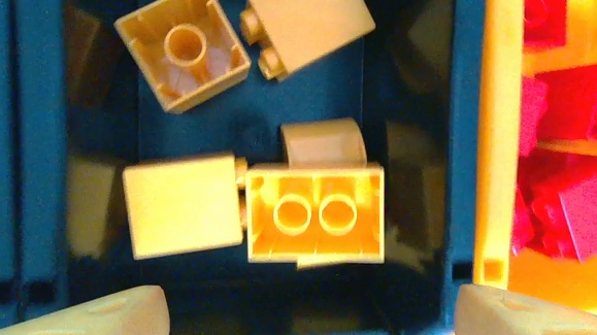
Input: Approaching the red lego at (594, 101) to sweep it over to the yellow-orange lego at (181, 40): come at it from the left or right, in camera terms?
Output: Right
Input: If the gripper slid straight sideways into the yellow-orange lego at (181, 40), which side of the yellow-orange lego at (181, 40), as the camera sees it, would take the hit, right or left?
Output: Right
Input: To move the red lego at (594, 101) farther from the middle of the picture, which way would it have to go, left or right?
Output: Right
